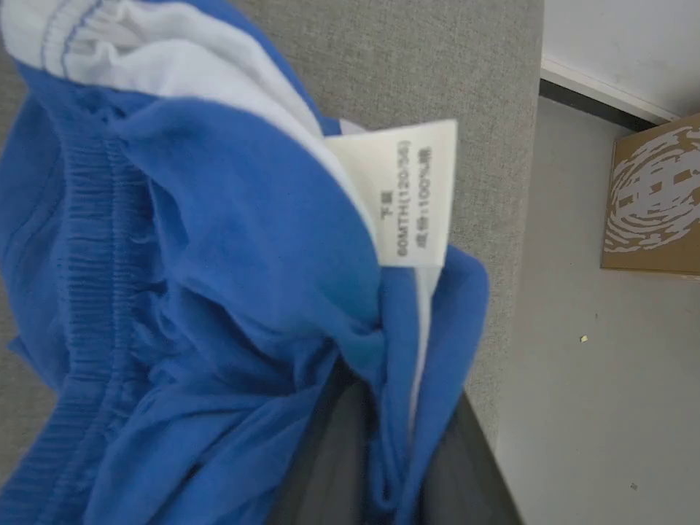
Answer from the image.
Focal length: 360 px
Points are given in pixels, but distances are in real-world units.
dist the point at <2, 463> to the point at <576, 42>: 638 millimeters
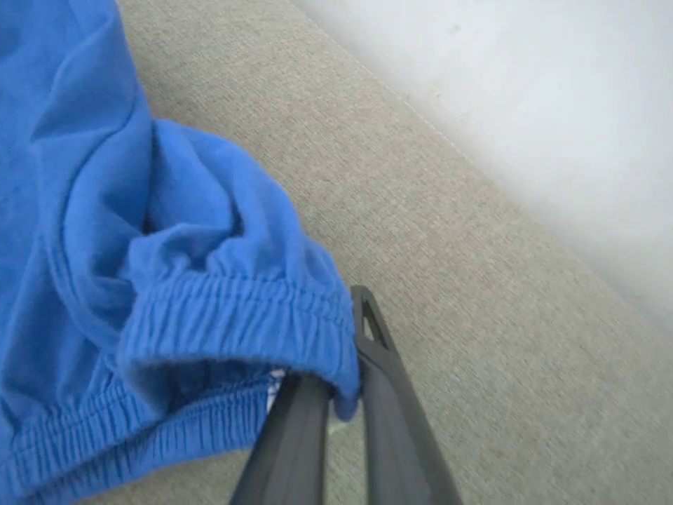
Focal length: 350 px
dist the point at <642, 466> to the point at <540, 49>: 271 millimeters
